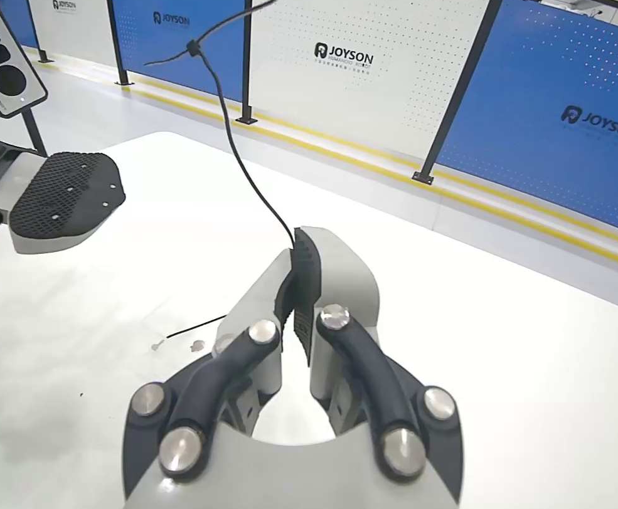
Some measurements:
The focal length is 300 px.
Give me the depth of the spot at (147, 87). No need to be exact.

271cm

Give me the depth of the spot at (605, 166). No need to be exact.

153cm

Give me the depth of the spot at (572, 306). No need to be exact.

40cm

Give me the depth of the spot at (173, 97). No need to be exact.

256cm

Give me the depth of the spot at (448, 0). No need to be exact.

139cm

